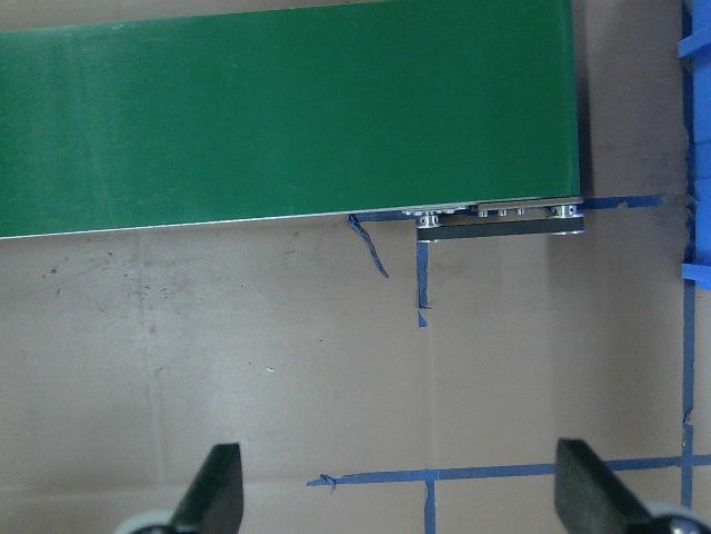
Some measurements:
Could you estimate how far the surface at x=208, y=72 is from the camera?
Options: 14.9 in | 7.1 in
14.9 in
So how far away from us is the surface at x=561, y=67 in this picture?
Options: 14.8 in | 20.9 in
14.8 in
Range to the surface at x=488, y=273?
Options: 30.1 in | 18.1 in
18.1 in
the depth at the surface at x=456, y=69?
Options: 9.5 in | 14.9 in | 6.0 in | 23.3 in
14.9 in
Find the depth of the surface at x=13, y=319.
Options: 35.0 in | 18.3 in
18.3 in
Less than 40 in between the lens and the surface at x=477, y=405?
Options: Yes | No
Yes
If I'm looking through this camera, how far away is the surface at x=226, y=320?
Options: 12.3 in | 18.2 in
18.2 in
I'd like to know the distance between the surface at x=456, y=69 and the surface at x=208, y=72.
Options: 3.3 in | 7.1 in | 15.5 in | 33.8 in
7.1 in
